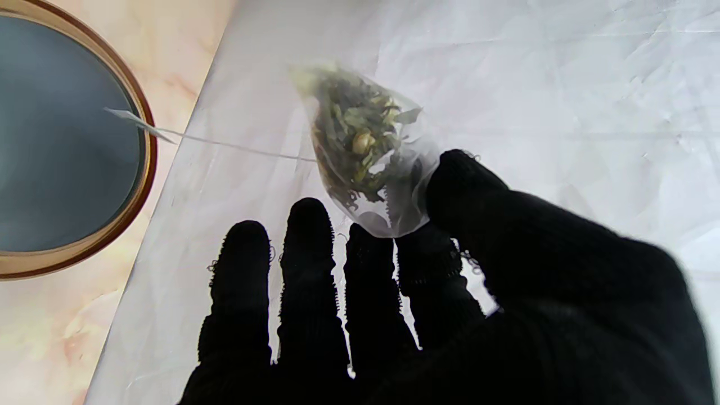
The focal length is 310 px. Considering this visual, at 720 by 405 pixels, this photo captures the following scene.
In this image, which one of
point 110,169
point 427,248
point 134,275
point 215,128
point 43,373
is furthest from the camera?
point 215,128

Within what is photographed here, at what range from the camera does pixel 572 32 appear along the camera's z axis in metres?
0.366

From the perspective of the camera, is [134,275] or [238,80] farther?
[238,80]

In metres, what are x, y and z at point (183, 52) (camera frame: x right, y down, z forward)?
(-0.245, -0.196, 0.408)

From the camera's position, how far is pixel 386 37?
16.53 inches

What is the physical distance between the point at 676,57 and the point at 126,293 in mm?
646

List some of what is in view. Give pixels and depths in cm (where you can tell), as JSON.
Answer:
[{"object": "paper tag", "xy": [131, 118], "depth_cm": 14.0}, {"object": "tea bag", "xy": [365, 148]}]

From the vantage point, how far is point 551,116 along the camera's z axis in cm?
32.3

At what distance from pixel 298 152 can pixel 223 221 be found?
0.110 metres

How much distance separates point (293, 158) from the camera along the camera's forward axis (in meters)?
0.345

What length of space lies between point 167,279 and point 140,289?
36 mm

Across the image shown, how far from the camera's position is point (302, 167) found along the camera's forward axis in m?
0.335

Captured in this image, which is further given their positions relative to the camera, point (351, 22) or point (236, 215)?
point (351, 22)

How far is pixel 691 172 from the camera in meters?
0.270

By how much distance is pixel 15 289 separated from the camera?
23.8 centimetres

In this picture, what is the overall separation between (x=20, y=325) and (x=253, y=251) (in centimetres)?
29.2

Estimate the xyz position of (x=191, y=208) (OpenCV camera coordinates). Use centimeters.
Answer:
(-20.0, 1.2, 35.1)

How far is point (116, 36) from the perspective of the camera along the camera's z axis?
0.316 meters
